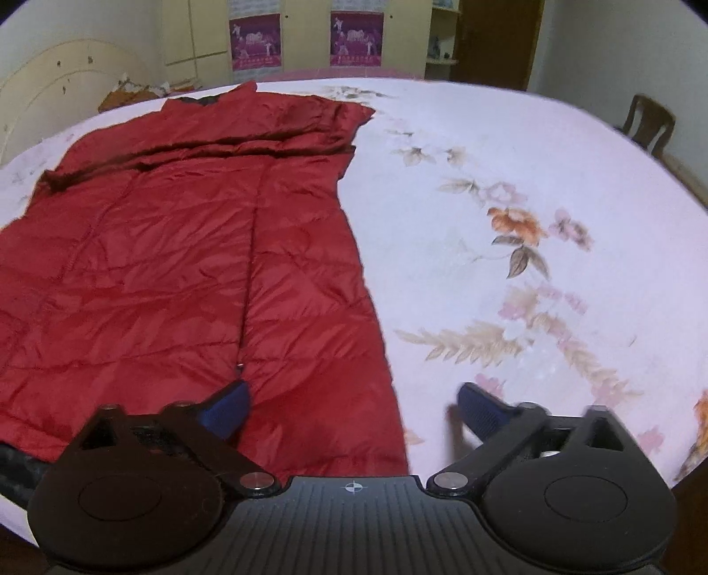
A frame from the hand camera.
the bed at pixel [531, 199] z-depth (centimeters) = 29.8
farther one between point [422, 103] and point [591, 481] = point [422, 103]
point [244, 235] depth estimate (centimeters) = 22.0
